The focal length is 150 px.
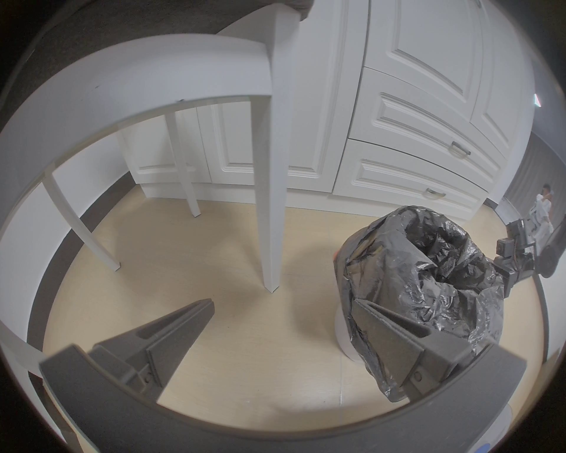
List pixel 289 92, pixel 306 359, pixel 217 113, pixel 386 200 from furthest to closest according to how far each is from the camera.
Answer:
1. pixel 386 200
2. pixel 217 113
3. pixel 306 359
4. pixel 289 92

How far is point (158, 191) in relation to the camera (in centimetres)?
54.0

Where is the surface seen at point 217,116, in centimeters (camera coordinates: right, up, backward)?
(-16.9, 29.0, -33.0)

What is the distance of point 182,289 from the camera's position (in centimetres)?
31.8

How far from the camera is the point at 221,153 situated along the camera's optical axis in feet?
1.337

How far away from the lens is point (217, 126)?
0.349 metres

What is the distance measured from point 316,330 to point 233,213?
42.3 centimetres

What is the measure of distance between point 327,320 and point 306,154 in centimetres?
41.8

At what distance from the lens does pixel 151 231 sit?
1.427 feet

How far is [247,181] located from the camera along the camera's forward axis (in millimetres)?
473

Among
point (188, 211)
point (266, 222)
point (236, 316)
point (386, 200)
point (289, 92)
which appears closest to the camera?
point (289, 92)

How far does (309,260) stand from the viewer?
402 millimetres

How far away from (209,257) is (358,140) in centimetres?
50.9

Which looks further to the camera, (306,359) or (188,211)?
(188,211)

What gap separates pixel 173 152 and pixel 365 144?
0.513m

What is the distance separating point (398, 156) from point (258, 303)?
0.542 meters

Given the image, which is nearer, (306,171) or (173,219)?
(306,171)

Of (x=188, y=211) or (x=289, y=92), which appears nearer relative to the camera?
(x=289, y=92)

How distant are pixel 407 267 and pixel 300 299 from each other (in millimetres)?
256

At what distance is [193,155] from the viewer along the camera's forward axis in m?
0.412

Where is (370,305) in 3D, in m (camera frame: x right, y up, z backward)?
(0.053, -0.047, -0.077)

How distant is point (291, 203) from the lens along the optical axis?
1.752ft

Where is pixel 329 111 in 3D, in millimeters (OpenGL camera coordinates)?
(115, 278, -303)
